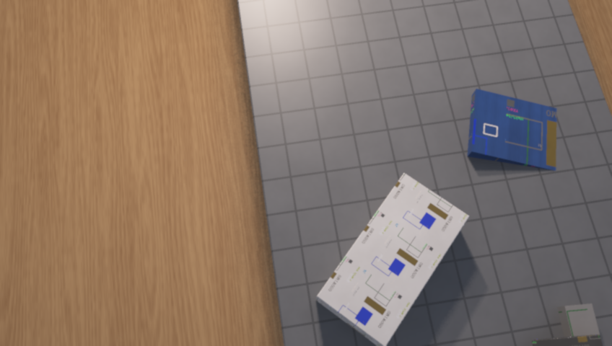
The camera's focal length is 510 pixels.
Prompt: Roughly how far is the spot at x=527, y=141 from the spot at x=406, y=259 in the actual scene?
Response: About 10.4in.

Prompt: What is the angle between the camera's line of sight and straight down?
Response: About 19 degrees.

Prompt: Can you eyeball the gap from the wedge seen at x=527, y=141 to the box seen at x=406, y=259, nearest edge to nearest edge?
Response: About 3.7in.

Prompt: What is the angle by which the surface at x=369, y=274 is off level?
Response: About 0 degrees.

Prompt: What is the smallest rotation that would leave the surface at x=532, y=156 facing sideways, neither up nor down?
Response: About 81 degrees.

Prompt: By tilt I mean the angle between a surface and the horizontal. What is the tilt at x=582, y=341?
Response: About 27 degrees.

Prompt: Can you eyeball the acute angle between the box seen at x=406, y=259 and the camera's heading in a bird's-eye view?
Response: About 34 degrees.

